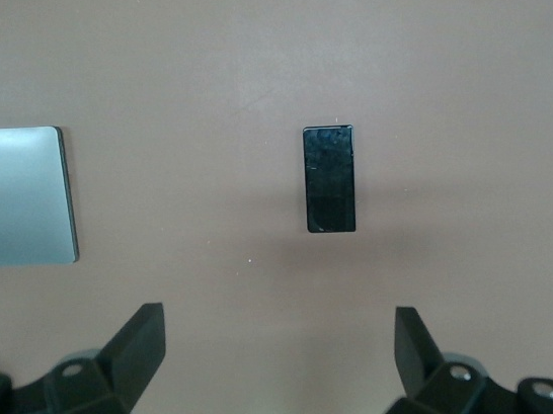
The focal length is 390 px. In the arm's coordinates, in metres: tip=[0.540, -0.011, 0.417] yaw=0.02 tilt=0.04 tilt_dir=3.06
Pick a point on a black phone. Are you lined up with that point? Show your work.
Black phone: at (328, 145)
Where the gripper would land: (310, 180)
Offset right in the picture ≈ 0.027 m
Offset up in the picture ≈ 0.052 m
Picture right, in the arm's axes = (cos(yaw), sin(yaw)) = (cos(0.02), sin(0.02)) = (1.000, 0.020)
Picture up, in the arm's axes = (-sin(yaw), cos(yaw)) = (-0.020, 1.000)
Move = offset right × picture right + offset up × picture up = 0.027 × (1.000, 0.020) + 0.052 × (-0.020, 1.000) = (0.026, 0.053) m
Goal = tip + move = (0.540, -0.011) + (0.026, 0.053) = (0.566, 0.042) m
Distance to move = √(0.026² + 0.053²) = 0.059 m
Lined up (within 0.02 m)? 0.059 ≥ 0.02, so no
